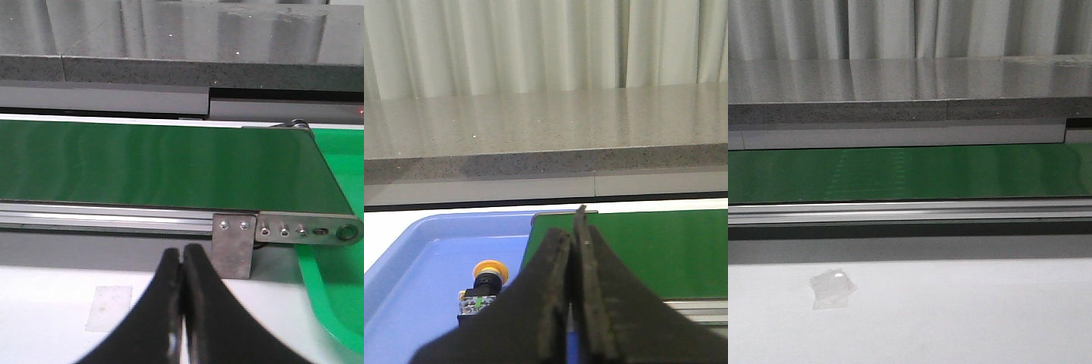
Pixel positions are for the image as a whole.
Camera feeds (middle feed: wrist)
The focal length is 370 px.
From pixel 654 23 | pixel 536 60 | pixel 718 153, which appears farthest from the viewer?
pixel 536 60

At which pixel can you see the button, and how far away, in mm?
(482, 286), 393 mm

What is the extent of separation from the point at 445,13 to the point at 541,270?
3.963 feet

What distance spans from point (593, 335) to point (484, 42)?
1.186 m

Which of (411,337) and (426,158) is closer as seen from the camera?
(411,337)

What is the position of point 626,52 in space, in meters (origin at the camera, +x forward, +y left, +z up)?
(1.104, -0.245, 0.395)

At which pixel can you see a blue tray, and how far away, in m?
(396, 288), 0.460 m

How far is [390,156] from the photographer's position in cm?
63.8

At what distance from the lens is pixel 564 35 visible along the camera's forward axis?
1084 millimetres

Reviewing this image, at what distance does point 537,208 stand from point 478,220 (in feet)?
0.384

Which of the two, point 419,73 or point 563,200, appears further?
point 419,73

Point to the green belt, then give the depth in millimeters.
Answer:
(691, 251), 357 millimeters

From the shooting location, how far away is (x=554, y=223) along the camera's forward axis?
1.409 feet

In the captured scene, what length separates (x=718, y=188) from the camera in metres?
0.607

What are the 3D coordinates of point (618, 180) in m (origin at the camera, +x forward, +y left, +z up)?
(0.620, -0.122, 0.002)

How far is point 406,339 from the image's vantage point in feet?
1.248

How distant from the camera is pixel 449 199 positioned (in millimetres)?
663

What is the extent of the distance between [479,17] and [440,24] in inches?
5.04

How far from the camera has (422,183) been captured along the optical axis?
2.124ft

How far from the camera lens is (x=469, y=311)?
0.361m
